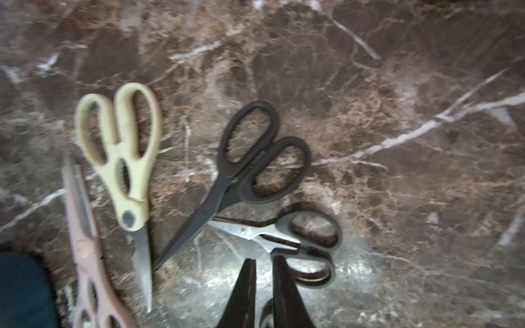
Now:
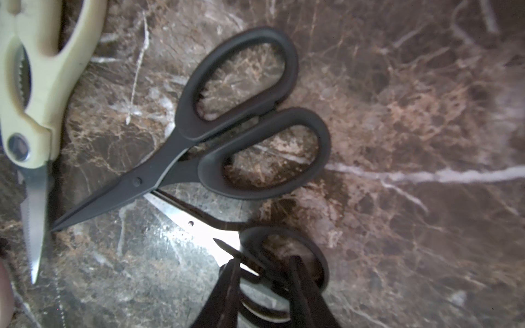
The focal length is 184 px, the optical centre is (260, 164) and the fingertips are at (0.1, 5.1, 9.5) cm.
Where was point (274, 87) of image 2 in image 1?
[268, 130]
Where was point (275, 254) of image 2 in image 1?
[302, 232]
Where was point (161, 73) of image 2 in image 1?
[200, 145]
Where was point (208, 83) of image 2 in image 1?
[229, 141]
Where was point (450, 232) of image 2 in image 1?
[407, 176]
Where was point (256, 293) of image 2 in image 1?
[299, 262]
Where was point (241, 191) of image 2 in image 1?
[267, 197]
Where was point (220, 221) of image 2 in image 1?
[260, 222]
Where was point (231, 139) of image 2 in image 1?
[252, 168]
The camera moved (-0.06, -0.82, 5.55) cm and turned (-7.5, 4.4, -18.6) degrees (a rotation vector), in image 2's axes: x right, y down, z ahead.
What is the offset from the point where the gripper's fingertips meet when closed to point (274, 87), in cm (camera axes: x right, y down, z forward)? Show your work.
Match in image 1: (268, 130)
Lens distortion: small
With the camera's turn undone = (268, 130) rotated by (7.5, -4.4, 18.6) degrees = (269, 107)
Parallax in y = 107 − 87 = 20 px
Pixels from centre = 107 − 164 = -57 px
Depth = (focal length × move down − pixels from centre × move ahead) ÷ parallax = (184 × (-0.82) − (-57) × 5.55) ÷ 20 = (-150.88 − (-316.35)) ÷ 20 = 165.47 ÷ 20 = 8.3 cm
Right of the camera ≈ 0.7 cm
Down from the camera ≈ -3.2 cm
From the fingertips = (right, down, depth) − fingertips = (0.7, -3.2, 8.3) − (0.1, 5.1, 9.5) = (0.6, -8.3, -1.2) cm
Between the fingers? no
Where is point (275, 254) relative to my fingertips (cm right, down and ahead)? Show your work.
Match in image 1: (302, 232)
Lens distortion: small
With the camera's turn undone = (302, 232) rotated by (7.5, -4.4, 18.6) degrees = (267, 213)
Parallax in y = 213 − 254 = -41 px
Pixels from centre = 213 − 164 = 49 px
Depth = (focal length × move down − pixels from centre × move ahead) ÷ parallax = (184 × (-0.82) − 49 × 5.55) ÷ (-41) = (-150.88 − 271.95) ÷ (-41) = -422.83 ÷ (-41) = 10.3 cm
Right of the camera ≈ 0.9 cm
Down from the camera ≈ 4.7 cm
From the fingertips = (right, down, depth) − fingertips = (0.9, 4.7, 10.3) − (0.1, 5.1, 9.5) = (0.8, -0.4, 0.8) cm
Between the fingers? maybe
